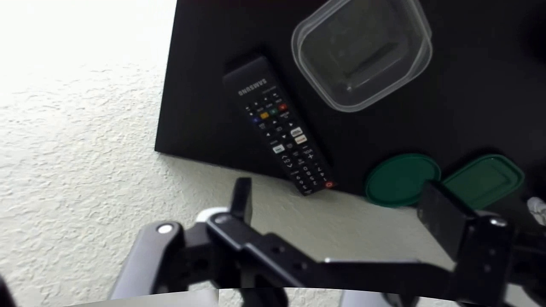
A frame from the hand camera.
the spot at pixel (264,117) depth estimate:
27.4 cm
straight-line distance the spot at pixel (264,117) to the spot at pixel (457,130):
20.3 cm
farthest of the spot at pixel (348,47) and the spot at pixel (457,130):
The spot at pixel (457,130)
depth reading for the spot at pixel (501,142):
33.7 cm
nearer item, the spot at pixel (240,280) vs the spot at pixel (451,132):
The spot at pixel (240,280)
the spot at pixel (24,164) depth from viewpoint:
26.7 cm
